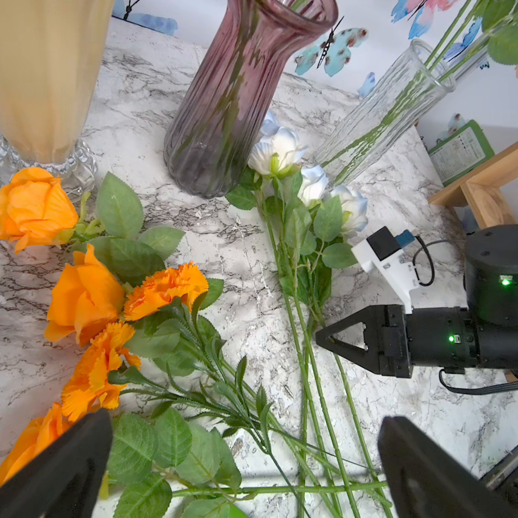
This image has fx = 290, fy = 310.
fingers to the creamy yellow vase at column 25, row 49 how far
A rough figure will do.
roughly 21 centimeters
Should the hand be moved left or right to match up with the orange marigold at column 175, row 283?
left
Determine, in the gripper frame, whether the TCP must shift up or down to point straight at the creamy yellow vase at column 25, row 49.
up
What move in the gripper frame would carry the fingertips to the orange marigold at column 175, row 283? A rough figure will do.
left: 6 centimeters, down: 3 centimeters, forward: 15 centimeters
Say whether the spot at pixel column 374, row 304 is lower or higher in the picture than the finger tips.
higher
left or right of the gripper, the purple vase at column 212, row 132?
left
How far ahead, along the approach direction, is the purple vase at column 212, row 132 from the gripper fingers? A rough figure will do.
roughly 26 centimeters
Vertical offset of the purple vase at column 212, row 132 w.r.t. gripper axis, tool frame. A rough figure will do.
up: 7 centimeters
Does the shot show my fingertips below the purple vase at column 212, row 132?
yes
